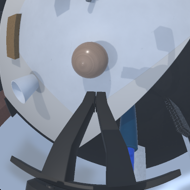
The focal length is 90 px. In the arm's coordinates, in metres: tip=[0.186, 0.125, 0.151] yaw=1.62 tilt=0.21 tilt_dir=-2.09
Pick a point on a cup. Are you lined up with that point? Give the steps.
Cup: pixel (25, 87)
Where the gripper would land: (109, 69)
Error right in the picture: about -0.235 m
Error up in the picture: about -0.043 m
Picture right, in the arm's axes = (cos(yaw), sin(yaw)) = (cos(1.62), sin(1.62)) = (-0.049, 0.999)
Picture up, in the arm's axes = (-sin(yaw), cos(yaw)) = (-0.999, -0.049)
Move = error right * picture right + error up * picture up = -0.235 * (-0.049, 0.999) + (-0.043) * (-0.999, -0.049) = (0.054, -0.233) m
Goal = tip + move = (0.186, 0.125) + (0.054, -0.233) = (0.240, -0.108) m
Length of the move = sqrt(0.054^2 + (-0.233)^2) = 0.239 m
Lined up (within 0.02 m)? 0.239 >= 0.02, so no
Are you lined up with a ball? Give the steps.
Ball: pixel (89, 59)
Where the gripper would land: (109, 69)
Error right in the picture: about -0.021 m
Error up in the picture: about 0.033 m
Picture right, in the arm's axes = (cos(yaw), sin(yaw)) = (cos(1.62), sin(1.62)) = (-0.049, 0.999)
Picture up, in the arm's axes = (-sin(yaw), cos(yaw)) = (-0.999, -0.049)
Move = error right * picture right + error up * picture up = -0.021 * (-0.049, 0.999) + 0.033 * (-0.999, -0.049) = (-0.032, -0.023) m
Goal = tip + move = (0.186, 0.125) + (-0.032, -0.023) = (0.154, 0.102) m
Length of the move = sqrt((-0.032)^2 + (-0.023)^2) = 0.039 m
Lined up (within 0.02 m)? 0.039 >= 0.02, so no
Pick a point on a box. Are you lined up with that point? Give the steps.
Box: pixel (15, 40)
Where the gripper would land: (109, 69)
Error right in the picture: about -0.326 m
Error up in the picture: about 0.104 m
Picture right, in the arm's axes = (cos(yaw), sin(yaw)) = (cos(1.62), sin(1.62)) = (-0.049, 0.999)
Picture up, in the arm's axes = (-sin(yaw), cos(yaw)) = (-0.999, -0.049)
Move = error right * picture right + error up * picture up = -0.326 * (-0.049, 0.999) + 0.104 * (-0.999, -0.049) = (-0.088, -0.331) m
Goal = tip + move = (0.186, 0.125) + (-0.088, -0.331) = (0.098, -0.206) m
Length of the move = sqrt((-0.088)^2 + (-0.331)^2) = 0.342 m
Lined up (within 0.02 m)? 0.342 >= 0.02, so no
